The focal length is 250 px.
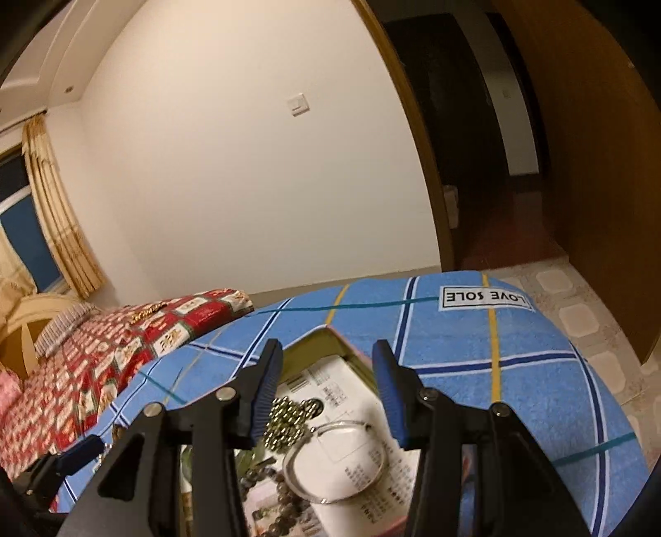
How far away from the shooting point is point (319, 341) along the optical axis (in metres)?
0.200

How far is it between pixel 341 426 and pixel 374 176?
109.5cm

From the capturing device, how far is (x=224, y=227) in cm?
143.8

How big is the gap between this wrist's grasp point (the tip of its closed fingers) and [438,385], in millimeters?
89

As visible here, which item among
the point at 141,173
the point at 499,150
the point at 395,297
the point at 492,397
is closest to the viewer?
the point at 492,397

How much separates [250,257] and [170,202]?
0.725 meters

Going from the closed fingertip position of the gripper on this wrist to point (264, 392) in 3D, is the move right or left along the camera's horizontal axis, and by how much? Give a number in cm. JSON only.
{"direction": "left", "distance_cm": 2.2}

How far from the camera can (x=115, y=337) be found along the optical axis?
0.552m

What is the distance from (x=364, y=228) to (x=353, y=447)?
1149mm

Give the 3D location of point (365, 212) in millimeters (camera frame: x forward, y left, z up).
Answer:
(1165, -205, 334)

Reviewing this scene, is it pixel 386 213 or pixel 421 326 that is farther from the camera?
pixel 386 213

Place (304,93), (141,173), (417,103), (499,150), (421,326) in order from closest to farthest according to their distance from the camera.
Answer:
(421,326), (417,103), (304,93), (141,173), (499,150)

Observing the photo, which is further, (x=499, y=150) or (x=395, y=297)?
(x=499, y=150)

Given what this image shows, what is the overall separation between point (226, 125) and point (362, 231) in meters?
0.922

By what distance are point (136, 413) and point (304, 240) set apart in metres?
1.195

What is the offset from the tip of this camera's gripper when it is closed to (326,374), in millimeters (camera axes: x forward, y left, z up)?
(75, -2, -41)

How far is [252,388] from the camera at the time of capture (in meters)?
0.081

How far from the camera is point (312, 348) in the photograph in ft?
0.658

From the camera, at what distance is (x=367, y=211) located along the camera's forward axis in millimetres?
1164

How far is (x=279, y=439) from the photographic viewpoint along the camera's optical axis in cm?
16.2

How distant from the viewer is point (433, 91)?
1.802 metres

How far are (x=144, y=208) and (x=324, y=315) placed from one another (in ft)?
6.471

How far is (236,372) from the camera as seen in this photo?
0.807 feet

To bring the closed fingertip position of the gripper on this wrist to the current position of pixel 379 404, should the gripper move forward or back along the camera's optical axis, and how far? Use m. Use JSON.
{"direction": "forward", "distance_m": 0.030}

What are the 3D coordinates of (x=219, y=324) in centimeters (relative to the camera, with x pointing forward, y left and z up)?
(47.4, 20.8, -8.5)

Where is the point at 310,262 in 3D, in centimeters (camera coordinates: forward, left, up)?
(141.3, 6.7, 10.8)

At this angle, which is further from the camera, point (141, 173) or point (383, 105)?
point (141, 173)
